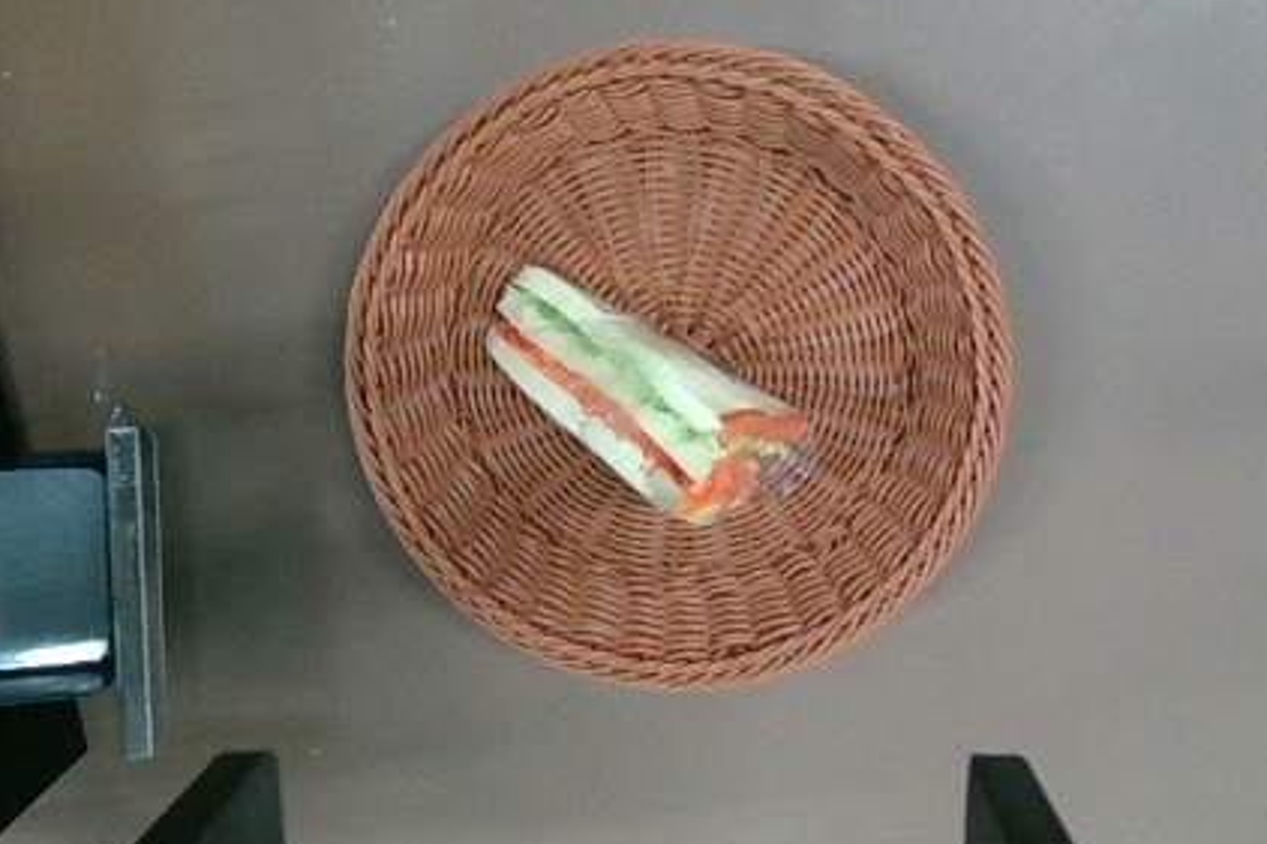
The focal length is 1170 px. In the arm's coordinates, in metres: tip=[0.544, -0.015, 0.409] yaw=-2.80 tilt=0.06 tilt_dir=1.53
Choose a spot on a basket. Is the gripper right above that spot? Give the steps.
Basket: pixel (716, 187)
Spot straight below the gripper: (708, 326)
Gap right in the picture ≈ 0.004 m
Gap up in the picture ≈ 0.063 m
Picture right, in the arm's axes = (cos(yaw), sin(yaw)) = (cos(-2.80), sin(-2.80)) = (-0.942, -0.335)
Picture up, in the arm's axes = (-sin(yaw), cos(yaw)) = (0.335, -0.942)
Move = gap right · picture right + gap up · picture up = 0.004 · (-0.942, -0.335) + 0.063 · (0.335, -0.942) = (0.017, -0.061) m
New position = tip + move = (0.544, -0.015) + (0.017, -0.061) = (0.561, -0.076) m
Length of the move = √(0.017² + (-0.061)²) = 0.063 m
Lined up (within 0.02 m)? 0.063 ≥ 0.02, so no
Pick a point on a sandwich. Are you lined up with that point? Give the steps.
Sandwich: pixel (701, 443)
Spot straight below the gripper: (708, 326)
Gap right in the picture ≈ 0.000 m
Gap up in the picture ≈ -0.029 m
Picture right, in the arm's axes = (cos(yaw), sin(yaw)) = (cos(-2.80), sin(-2.80)) = (-0.942, -0.335)
Picture up, in the arm's axes = (-sin(yaw), cos(yaw)) = (0.335, -0.942)
Move = gap right · picture right + gap up · picture up = 0.000 · (-0.942, -0.335) + (-0.029) · (0.335, -0.942) = (-0.010, 0.027) m
New position = tip + move = (0.544, -0.015) + (-0.010, 0.027) = (0.534, 0.012) m
Length of the move = √((-0.010)² + 0.027²) = 0.029 m
Lined up (within 0.02 m)? 0.029 ≥ 0.02, so no
